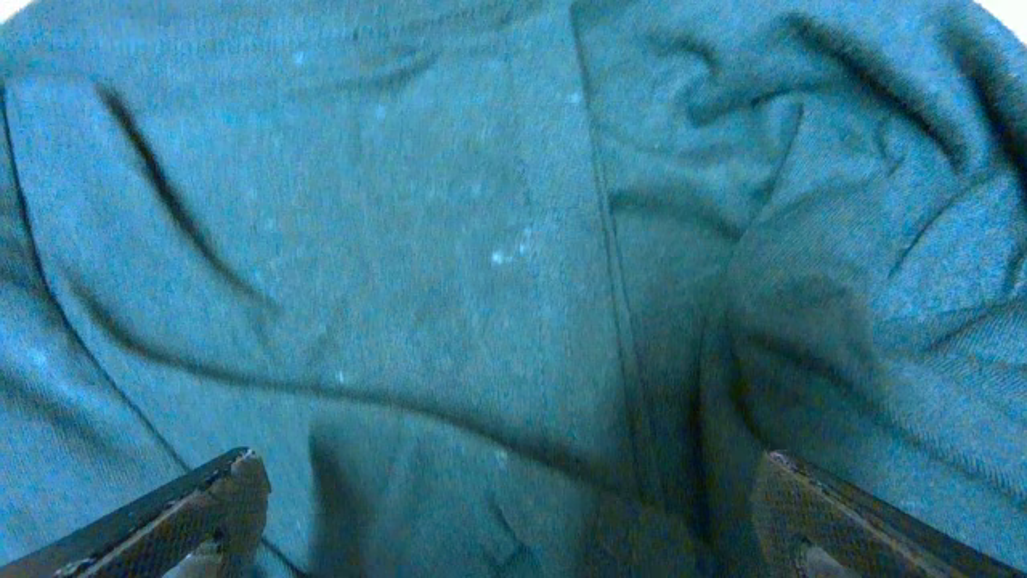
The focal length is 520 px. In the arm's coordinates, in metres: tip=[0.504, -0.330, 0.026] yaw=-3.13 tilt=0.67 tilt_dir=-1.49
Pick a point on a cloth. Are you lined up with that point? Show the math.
Cloth: pixel (511, 256)
Spot straight below the gripper: (514, 465)
Error right in the picture: about 0.000 m
Error up in the picture: about 0.051 m
Picture right, in the arm's axes = (cos(yaw), sin(yaw)) = (cos(-3.13), sin(-3.13)) = (-1.000, -0.012)
Picture up, in the arm's axes = (-sin(yaw), cos(yaw)) = (0.012, -1.000)
Move = error right * picture right + error up * picture up = 0.000 * (-1.000, -0.012) + 0.051 * (0.012, -1.000) = (0.001, -0.051) m
Target = tip + move = (0.504, -0.330) + (0.001, -0.051) = (0.505, -0.381) m
Length of the move = sqrt(0.001^2 + (-0.051)^2) = 0.051 m
Lined up (within 0.02 m)? 0.051 >= 0.02, so no
